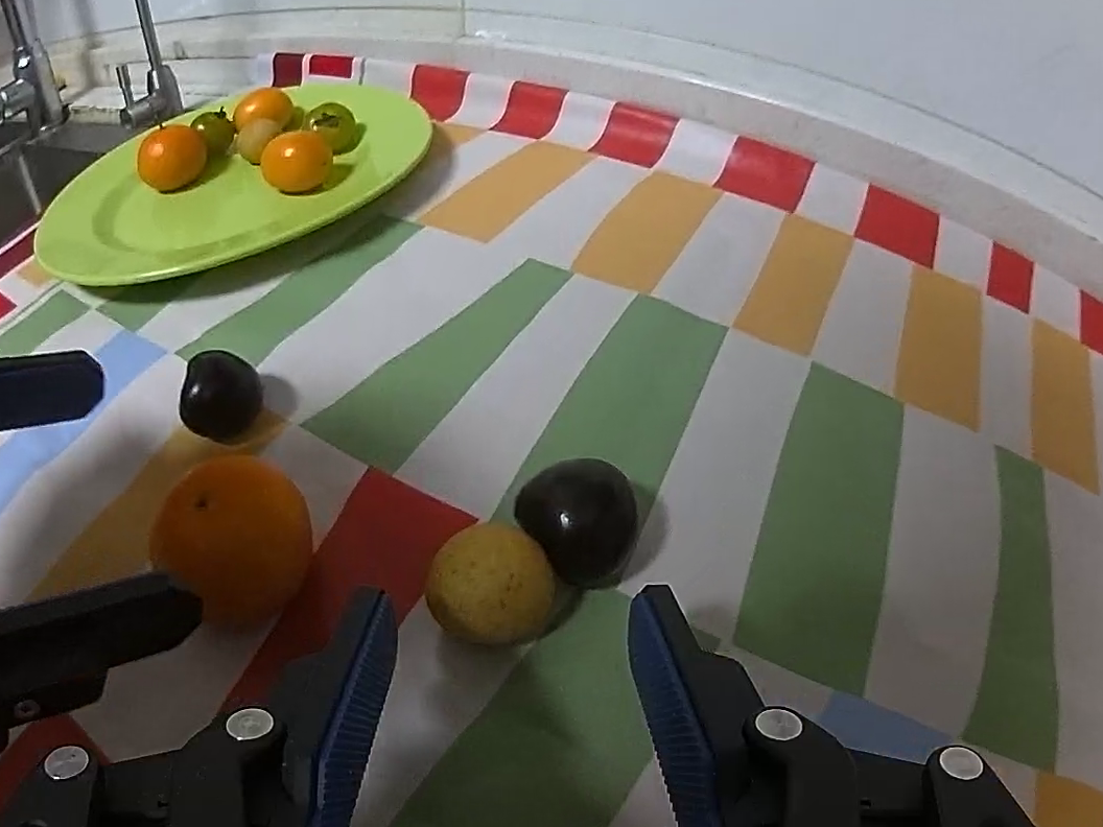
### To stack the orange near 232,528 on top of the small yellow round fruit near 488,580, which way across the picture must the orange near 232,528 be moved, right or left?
right

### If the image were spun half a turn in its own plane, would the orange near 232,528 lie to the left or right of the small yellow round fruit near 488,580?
right

